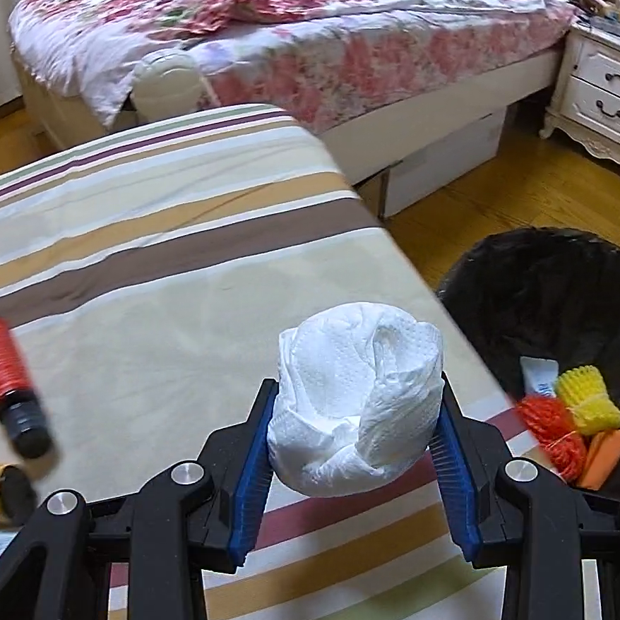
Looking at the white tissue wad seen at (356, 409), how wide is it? ~38 mm
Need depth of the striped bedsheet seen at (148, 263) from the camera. ~210 mm
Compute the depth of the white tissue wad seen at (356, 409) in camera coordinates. ~94 mm
